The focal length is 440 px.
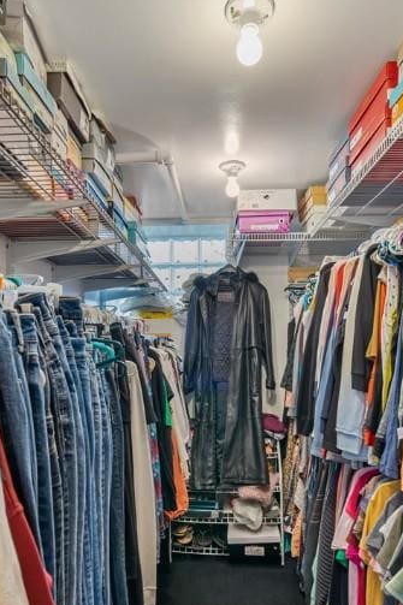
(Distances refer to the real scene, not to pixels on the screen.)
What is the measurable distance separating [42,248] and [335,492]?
1687mm

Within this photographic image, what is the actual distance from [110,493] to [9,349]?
62cm

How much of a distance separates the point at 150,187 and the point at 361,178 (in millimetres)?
1601

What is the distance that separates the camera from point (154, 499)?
5.60 feet

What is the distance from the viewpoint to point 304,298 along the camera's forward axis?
8.12 ft

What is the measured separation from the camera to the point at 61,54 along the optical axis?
181cm

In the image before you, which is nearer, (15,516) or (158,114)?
(15,516)

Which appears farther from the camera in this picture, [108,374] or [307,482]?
[307,482]

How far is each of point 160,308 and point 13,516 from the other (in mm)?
3399

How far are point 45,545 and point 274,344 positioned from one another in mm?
2651

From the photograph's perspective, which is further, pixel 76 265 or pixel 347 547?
pixel 76 265

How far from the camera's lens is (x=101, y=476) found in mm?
1063

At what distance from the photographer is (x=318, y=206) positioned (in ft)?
8.85

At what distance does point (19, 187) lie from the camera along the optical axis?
1.52 meters

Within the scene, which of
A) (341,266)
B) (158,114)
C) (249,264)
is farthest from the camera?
(249,264)

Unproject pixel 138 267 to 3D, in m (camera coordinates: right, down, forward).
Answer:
(-0.40, -0.21, 2.89)

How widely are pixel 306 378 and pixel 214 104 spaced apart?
4.35ft

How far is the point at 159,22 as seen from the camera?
1.66m

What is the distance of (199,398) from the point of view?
9.94 ft

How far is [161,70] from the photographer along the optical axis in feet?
6.26

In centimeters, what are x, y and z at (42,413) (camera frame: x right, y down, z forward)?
(-28, 20, 78)

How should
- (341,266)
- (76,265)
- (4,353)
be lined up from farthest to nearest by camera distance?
1. (76,265)
2. (341,266)
3. (4,353)

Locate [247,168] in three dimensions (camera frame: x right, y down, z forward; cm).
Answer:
(28, -81, 281)
